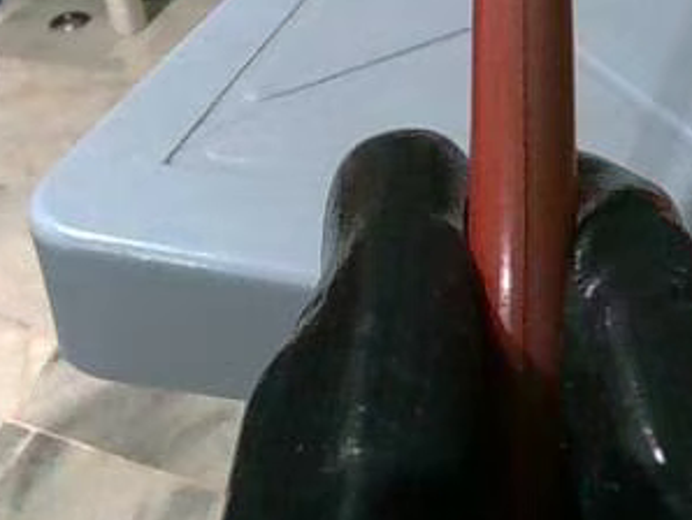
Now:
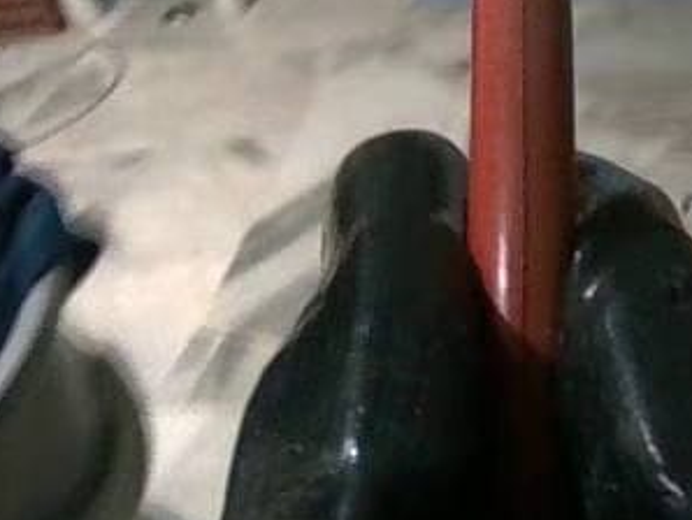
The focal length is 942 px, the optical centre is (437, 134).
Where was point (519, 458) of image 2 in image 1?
on the gripper
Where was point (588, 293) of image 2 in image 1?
on the gripper
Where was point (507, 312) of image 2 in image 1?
on the gripper
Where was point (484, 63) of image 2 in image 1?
on the gripper
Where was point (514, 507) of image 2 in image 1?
on the gripper
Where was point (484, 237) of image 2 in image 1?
on the gripper
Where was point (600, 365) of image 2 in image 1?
on the gripper
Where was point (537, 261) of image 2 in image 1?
on the gripper
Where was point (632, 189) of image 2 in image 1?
on the gripper
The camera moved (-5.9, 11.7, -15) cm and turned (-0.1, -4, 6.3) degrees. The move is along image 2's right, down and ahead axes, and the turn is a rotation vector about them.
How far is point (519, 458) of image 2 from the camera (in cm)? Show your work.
Same point in image 1: it moves with the camera, so can't triangulate
Depth by eye ~ 6.7 cm
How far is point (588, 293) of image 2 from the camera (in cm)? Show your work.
Same point in image 1: it moves with the camera, so can't triangulate
Depth by eye ~ 6.7 cm
